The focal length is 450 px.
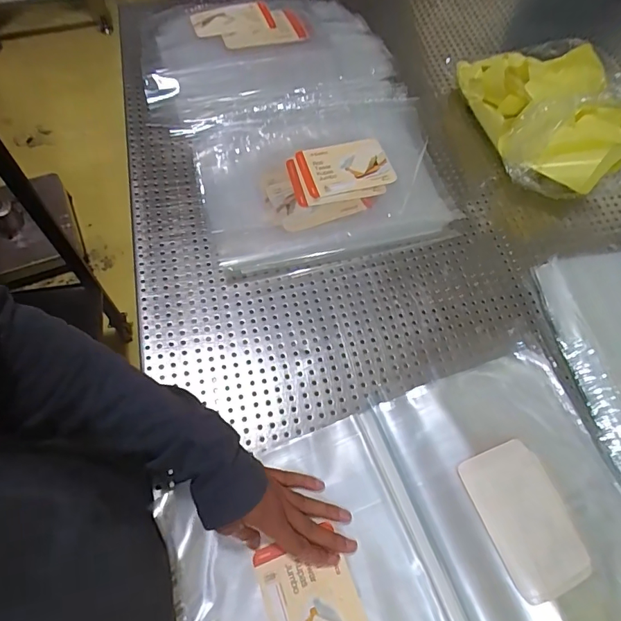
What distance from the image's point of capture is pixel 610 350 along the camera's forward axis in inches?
21.47

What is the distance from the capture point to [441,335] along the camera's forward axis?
563 millimetres

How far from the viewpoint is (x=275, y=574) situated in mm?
431

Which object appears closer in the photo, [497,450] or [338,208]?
[497,450]

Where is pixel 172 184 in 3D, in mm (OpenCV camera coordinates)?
(-192, -175, 630)

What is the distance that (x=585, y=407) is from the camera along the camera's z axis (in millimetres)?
537

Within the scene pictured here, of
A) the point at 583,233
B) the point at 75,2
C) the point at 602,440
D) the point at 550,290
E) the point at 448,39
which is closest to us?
the point at 602,440

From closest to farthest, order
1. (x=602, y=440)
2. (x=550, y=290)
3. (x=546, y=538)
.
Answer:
(x=546, y=538) < (x=602, y=440) < (x=550, y=290)

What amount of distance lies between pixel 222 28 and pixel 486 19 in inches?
20.35

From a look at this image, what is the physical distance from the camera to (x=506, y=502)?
17.85 inches

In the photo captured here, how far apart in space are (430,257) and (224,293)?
0.911 ft

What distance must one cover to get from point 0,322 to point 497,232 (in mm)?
595

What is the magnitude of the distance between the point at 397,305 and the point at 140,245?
34.1 centimetres

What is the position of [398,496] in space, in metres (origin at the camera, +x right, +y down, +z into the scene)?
(0.091, 0.192, 0.467)

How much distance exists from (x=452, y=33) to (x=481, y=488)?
33.37 inches

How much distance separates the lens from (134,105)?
0.666 m

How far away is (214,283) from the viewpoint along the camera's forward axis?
0.572 meters

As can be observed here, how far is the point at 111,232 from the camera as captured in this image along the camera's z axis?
1550 millimetres

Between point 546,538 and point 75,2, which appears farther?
point 75,2

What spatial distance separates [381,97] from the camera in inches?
26.88

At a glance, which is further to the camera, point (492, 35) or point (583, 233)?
point (492, 35)

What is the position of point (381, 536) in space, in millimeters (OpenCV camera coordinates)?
(71, 227, 455)

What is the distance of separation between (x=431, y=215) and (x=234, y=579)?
0.488 metres
